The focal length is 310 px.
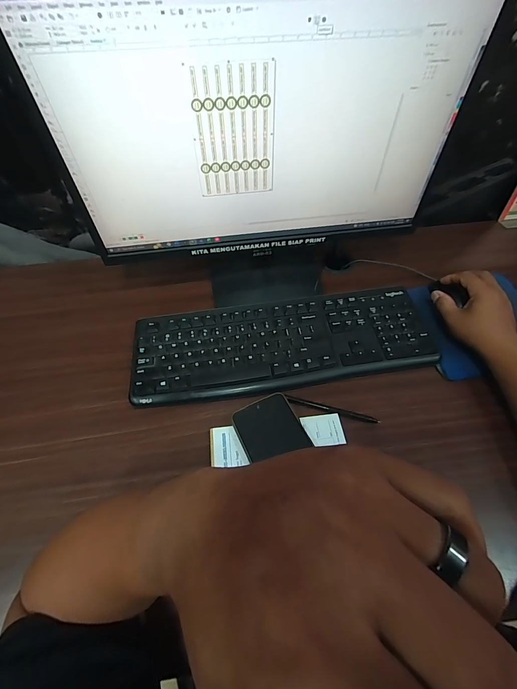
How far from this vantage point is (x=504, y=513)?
0.352 metres

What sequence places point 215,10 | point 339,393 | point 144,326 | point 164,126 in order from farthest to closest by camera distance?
point 144,326
point 339,393
point 164,126
point 215,10

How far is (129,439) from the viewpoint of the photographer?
41.1 cm

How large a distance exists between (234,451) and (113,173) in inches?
14.78

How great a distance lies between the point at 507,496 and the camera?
357mm

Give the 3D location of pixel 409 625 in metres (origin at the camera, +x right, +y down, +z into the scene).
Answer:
(0.036, 0.067, 0.075)

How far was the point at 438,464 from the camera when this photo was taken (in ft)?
1.277

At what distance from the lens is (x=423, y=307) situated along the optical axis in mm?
519

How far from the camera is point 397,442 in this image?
408 millimetres

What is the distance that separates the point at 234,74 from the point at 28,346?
0.478 metres

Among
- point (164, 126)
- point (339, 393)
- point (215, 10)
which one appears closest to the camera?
point (215, 10)

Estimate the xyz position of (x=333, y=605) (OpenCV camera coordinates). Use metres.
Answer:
(0.018, 0.063, 0.076)

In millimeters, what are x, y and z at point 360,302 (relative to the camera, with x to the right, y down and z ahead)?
(164, -67, 501)

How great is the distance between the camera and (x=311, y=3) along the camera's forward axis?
295 millimetres

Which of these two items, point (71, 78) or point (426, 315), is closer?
point (71, 78)

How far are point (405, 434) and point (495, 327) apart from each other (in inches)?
7.49

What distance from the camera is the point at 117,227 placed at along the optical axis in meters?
0.443

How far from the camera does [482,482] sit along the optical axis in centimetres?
37.0

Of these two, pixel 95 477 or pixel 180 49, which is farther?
pixel 95 477

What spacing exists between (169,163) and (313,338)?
0.979 feet

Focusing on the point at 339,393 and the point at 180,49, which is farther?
the point at 339,393

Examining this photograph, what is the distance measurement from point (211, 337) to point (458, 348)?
36.6cm

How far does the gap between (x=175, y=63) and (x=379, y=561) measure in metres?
0.427
